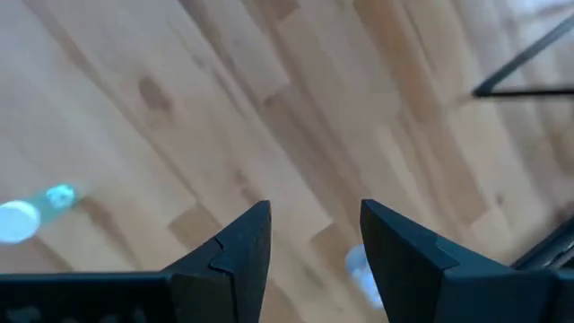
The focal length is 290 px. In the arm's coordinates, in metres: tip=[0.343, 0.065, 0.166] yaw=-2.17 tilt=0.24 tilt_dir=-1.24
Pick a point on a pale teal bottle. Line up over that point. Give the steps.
Pale teal bottle: at (27, 213)
Where the gripper would land: (278, 150)
Error right in the picture ≈ -0.177 m
Error up in the picture ≈ -0.033 m
Picture right, in the arm's axes = (cos(yaw), sin(yaw)) = (cos(-2.17), sin(-2.17)) = (-0.564, -0.826)
Picture up, in the arm's axes = (-sin(yaw), cos(yaw)) = (0.826, -0.564)
Move = error right × picture right + error up × picture up = -0.177 × (-0.564, -0.826) + (-0.033) × (0.826, -0.564) = (0.073, 0.165) m
Goal = tip + move = (0.343, 0.065) + (0.073, 0.165) = (0.416, 0.230) m
Distance to move = √(0.073² + 0.165²) = 0.180 m
Lined up before the move (within 0.02 m)? 0.180 ≥ 0.02, so no
